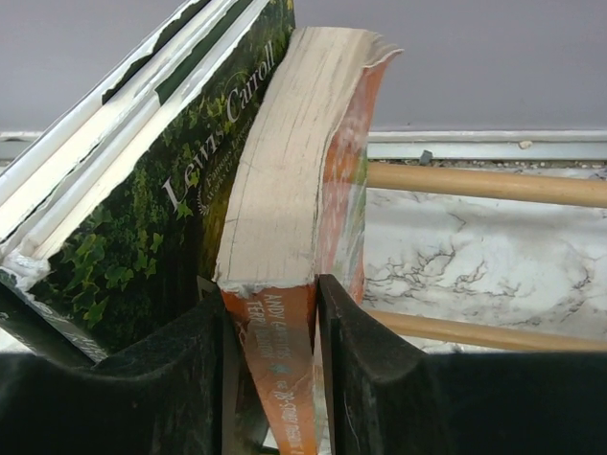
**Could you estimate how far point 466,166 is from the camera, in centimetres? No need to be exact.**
The depth is 37 centimetres.

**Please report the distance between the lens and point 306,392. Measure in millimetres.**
Looks like 140 millimetres.

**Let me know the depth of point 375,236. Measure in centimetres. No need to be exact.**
That's 36 centimetres.

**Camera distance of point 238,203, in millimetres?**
Roughly 124 millimetres from the viewpoint.

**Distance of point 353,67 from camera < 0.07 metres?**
no

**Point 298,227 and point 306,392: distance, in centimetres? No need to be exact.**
I get 6 centimetres.

